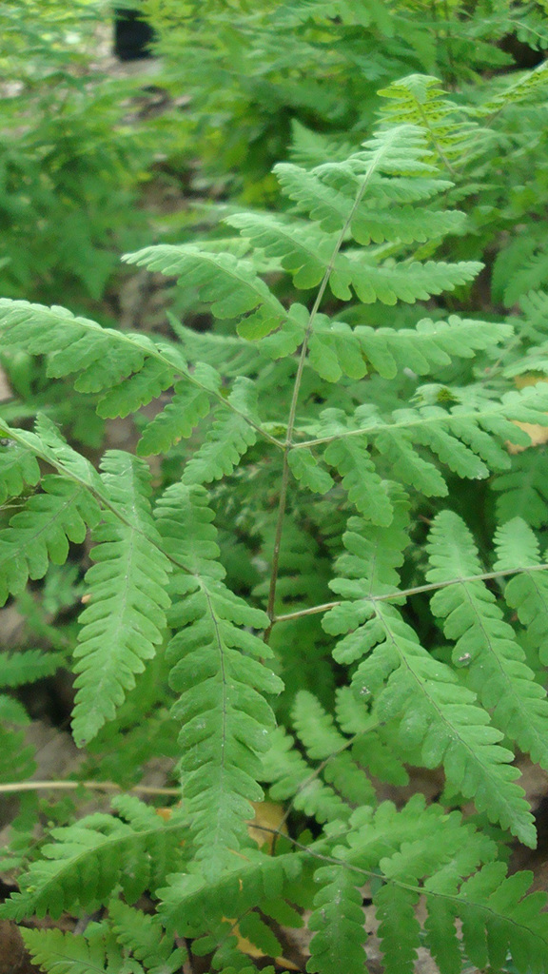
Estimate the true distance between the green leaflet seen at (420,688) and the point at (445,442).
Answer:
60 millimeters
Estimate the true distance between the point at (180,522) and the point at (354,770).
Answer:
84 millimeters
Would the point at (354,770) be farther from the viewpoint than the green leaflet seen at (420,688)?
Answer:
yes
Less than 400 millimeters from the camera: is that where the point at (405,287) is?
Answer:
yes
the depth at the point at (180,522)?
Answer:
224 millimeters
Tell me the distance from the camera to the point at (445,442).
Answer:
222 millimeters
